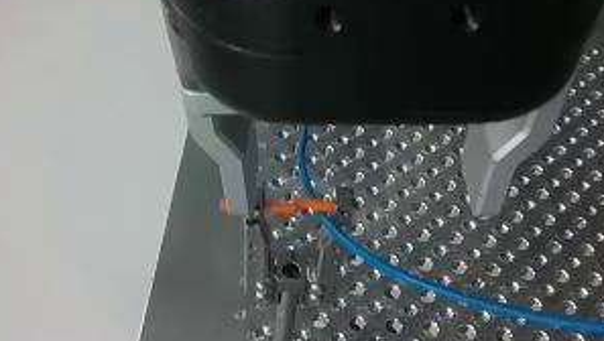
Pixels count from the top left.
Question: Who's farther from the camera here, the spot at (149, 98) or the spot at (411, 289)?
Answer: The spot at (149, 98).

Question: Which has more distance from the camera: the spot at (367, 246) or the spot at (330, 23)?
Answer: The spot at (367, 246).

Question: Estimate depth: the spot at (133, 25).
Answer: 52.2 centimetres.

